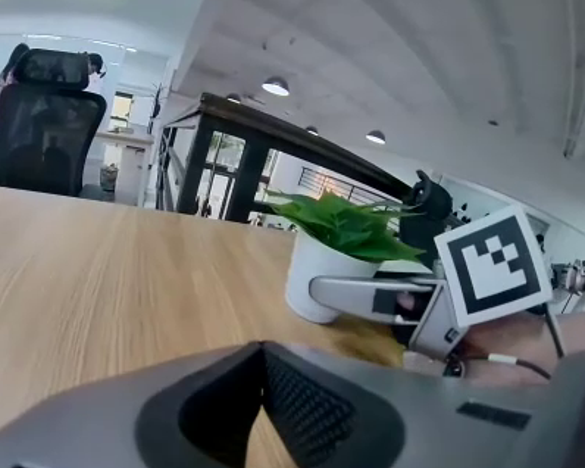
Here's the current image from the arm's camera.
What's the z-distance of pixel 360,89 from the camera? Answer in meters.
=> Pixel 360,89 is at a depth of 4.612 m.
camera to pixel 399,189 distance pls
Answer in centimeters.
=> Measured from the camera, pixel 399,189 is 91.3 cm away.
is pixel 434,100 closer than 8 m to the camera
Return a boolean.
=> True
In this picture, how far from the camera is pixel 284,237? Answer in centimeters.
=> From the viewpoint of this photo, pixel 284,237 is 51.7 cm away.
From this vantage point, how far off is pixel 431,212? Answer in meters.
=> Pixel 431,212 is at a depth of 0.877 m.
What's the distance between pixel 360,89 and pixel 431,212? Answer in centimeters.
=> The distance of pixel 360,89 from pixel 431,212 is about 507.1 cm.
